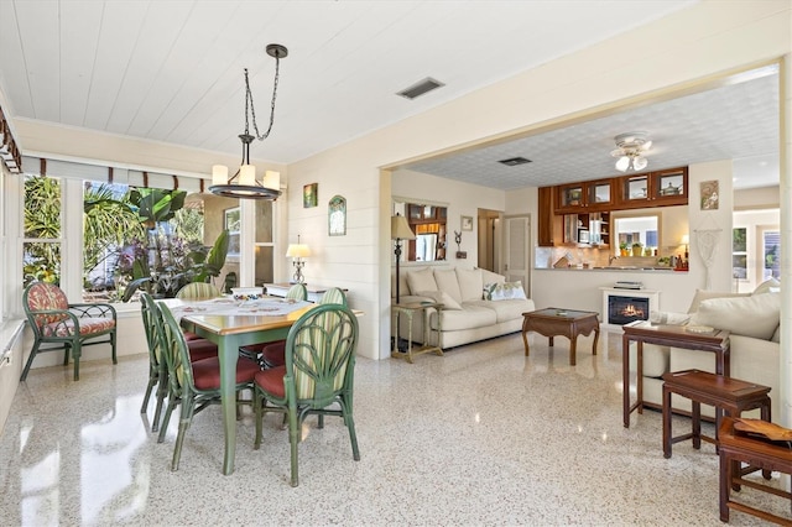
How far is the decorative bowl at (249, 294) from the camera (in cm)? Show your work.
Endpoints: (231, 293), (263, 293)
True size ~ 37.9 cm
Size in the image = 263 - 231 = 32 px
Focal length ~ 400 px
Distance = focal length * true size / size in the image = 400 * 37.9 / 32 = 473.8 cm
